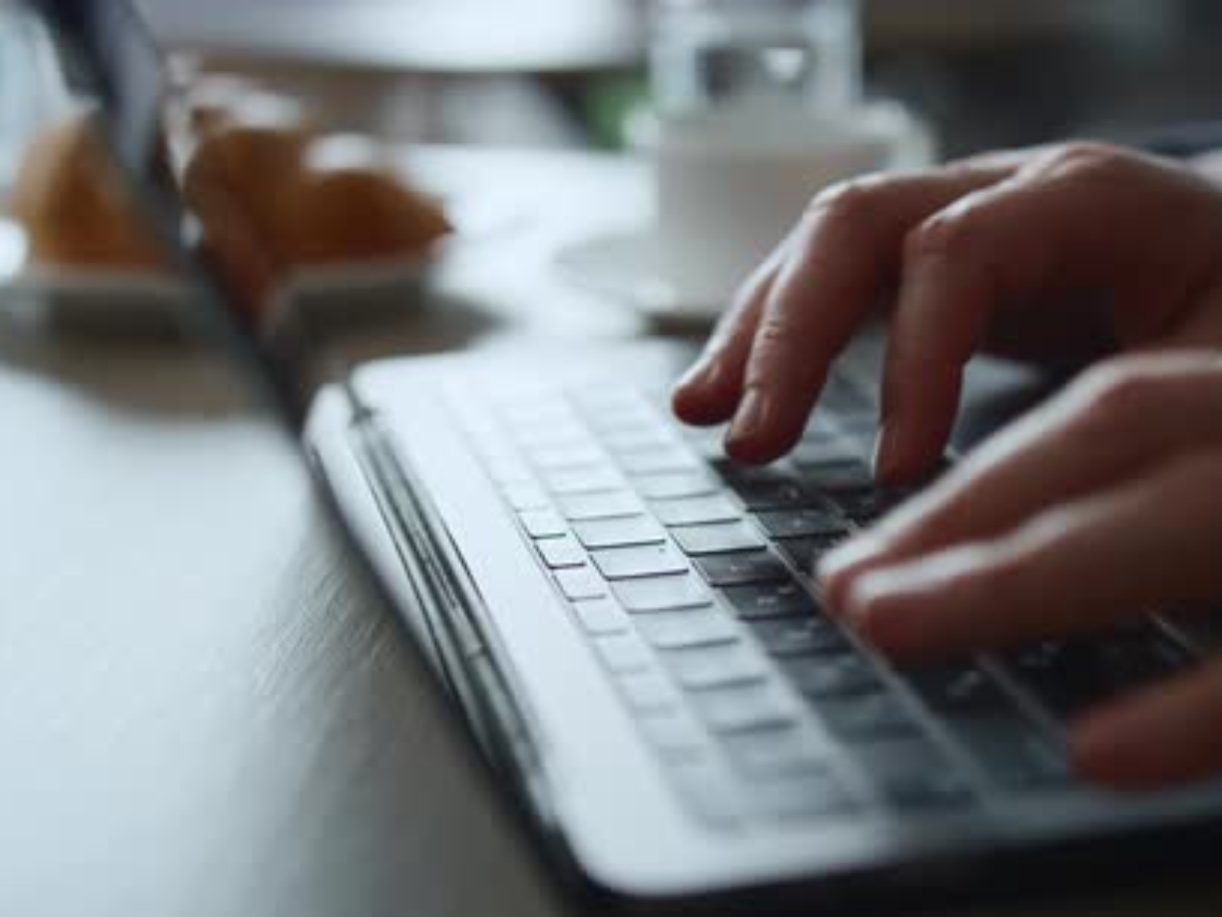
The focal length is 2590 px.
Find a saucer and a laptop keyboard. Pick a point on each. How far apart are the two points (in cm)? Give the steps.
Saucer: at (639, 277), depth ≈ 98.1 cm
Laptop keyboard: at (765, 621), depth ≈ 66.5 cm
Offset in the image plane ≈ 12.4 cm
Depth offset = 98.1 − 66.5 = 31.6 cm
Distance = √(offset in the image plane² + depth offset²) = √(12.4² + 31.6²) = 33.9 cm
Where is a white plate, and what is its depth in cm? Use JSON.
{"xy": [178, 292], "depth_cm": 97.1}
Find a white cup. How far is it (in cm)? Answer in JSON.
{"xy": [756, 181], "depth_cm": 98.6}
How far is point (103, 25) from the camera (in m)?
0.79
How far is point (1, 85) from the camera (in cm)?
105.9
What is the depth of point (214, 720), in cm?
67.2
